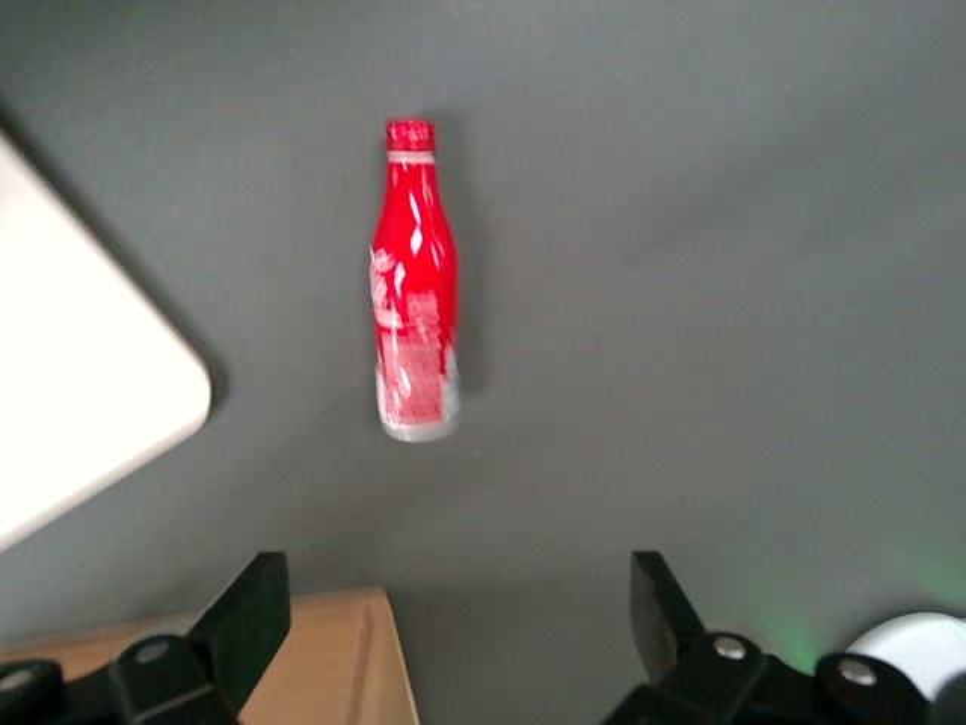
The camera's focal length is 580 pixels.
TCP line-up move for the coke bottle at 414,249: Left: 3.3 cm, up: 9.4 cm.
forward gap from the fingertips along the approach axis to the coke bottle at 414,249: 18.2 cm.
